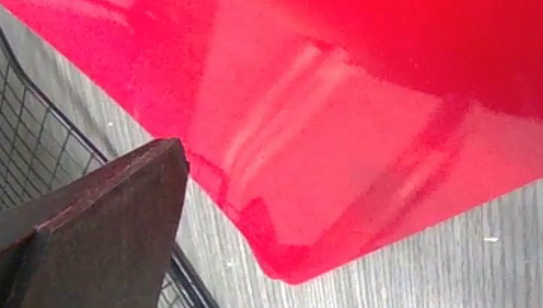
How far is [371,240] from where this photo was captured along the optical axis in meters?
0.20

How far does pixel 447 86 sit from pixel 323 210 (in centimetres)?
7.1

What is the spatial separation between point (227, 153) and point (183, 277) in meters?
0.09

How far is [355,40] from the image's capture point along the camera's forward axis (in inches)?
6.86

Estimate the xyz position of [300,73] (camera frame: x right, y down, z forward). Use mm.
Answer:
(9, -24, 195)

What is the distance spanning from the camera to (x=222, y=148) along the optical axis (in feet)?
0.77

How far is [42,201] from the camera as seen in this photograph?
11.3 centimetres

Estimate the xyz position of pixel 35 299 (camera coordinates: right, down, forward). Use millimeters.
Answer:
(-30, 19, 95)

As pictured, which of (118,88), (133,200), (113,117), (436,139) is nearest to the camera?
(133,200)

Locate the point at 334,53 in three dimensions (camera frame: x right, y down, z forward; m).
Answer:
(0.018, -0.028, 0.182)

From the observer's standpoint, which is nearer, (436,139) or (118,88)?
(436,139)

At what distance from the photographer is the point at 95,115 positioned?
312mm

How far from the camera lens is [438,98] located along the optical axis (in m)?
0.16

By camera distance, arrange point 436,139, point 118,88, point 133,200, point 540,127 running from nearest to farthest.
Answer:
point 133,200
point 540,127
point 436,139
point 118,88

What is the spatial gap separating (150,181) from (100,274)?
0.080ft

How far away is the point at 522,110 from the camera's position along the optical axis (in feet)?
0.49

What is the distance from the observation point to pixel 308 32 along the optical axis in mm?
185

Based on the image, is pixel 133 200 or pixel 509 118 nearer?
pixel 133 200

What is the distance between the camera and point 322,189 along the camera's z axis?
0.21 metres

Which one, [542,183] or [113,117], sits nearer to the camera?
[542,183]

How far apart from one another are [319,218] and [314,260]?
1.9 cm

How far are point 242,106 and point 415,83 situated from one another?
2.76 inches

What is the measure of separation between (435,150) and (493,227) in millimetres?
25
